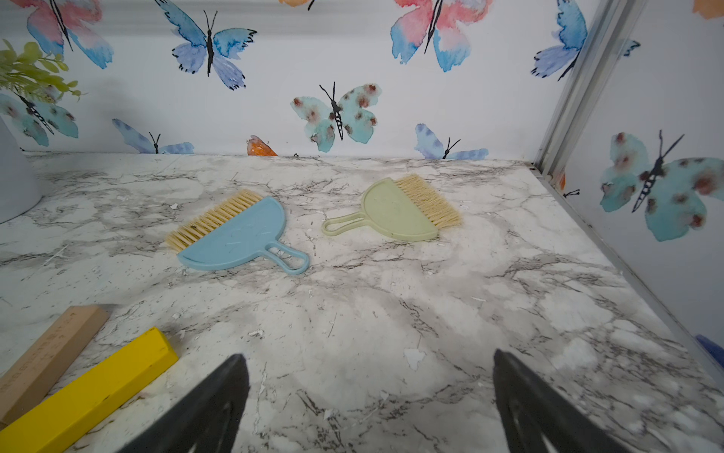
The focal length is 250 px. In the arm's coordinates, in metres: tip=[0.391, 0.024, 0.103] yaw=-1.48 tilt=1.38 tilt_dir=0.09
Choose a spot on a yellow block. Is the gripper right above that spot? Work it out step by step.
Yellow block: at (89, 392)
Spot straight below the gripper: (362, 450)
Gap right in the image ≈ -0.179 m
Gap up in the image ≈ 0.022 m
Image right, in the arm's axes = (cos(yaw), sin(yaw)) = (cos(-1.48), sin(-1.48)) = (0.091, -0.996)
Image up, in the arm's axes = (-sin(yaw), cos(yaw)) = (0.996, 0.091)
Move = gap right · image right + gap up · image up = -0.179 · (0.091, -0.996) + 0.022 · (0.996, 0.091) = (0.006, 0.180) m
New position = tip + move = (0.391, 0.024) + (0.006, 0.180) = (0.397, 0.204) m
Distance to move = √(0.006² + 0.180²) = 0.180 m
Lined up (within 0.02 m)? 0.180 ≥ 0.02, so no
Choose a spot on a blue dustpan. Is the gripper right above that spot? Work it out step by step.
Blue dustpan: at (238, 235)
Spot straight below the gripper: (362, 450)
Gap right in the image ≈ -0.142 m
Gap up in the image ≈ 0.173 m
Image right, in the arm's axes = (cos(yaw), sin(yaw)) = (cos(-1.48), sin(-1.48)) = (0.091, -0.996)
Image up, in the arm's axes = (-sin(yaw), cos(yaw)) = (0.996, 0.091)
Move = gap right · image right + gap up · image up = -0.142 · (0.091, -0.996) + 0.173 · (0.996, 0.091) = (0.159, 0.157) m
New position = tip + move = (0.391, 0.024) + (0.159, 0.157) = (0.550, 0.181) m
Distance to move = √(0.159² + 0.157²) = 0.223 m
Lined up (within 0.02 m)? 0.223 ≥ 0.02, so no
